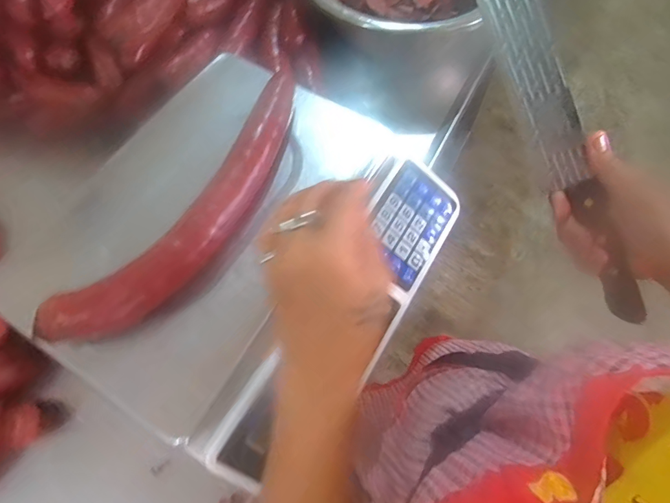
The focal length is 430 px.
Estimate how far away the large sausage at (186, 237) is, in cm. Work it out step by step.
Opposite edges: (38, 338), (295, 84)
True span ≈ 31.3 cm
Apparent span = √((295 - 38)² + (338 - 84)²) = 361 px
Depth = focal length × true span / apparent span = 430 × 31.3 / 361 = 37.3 cm
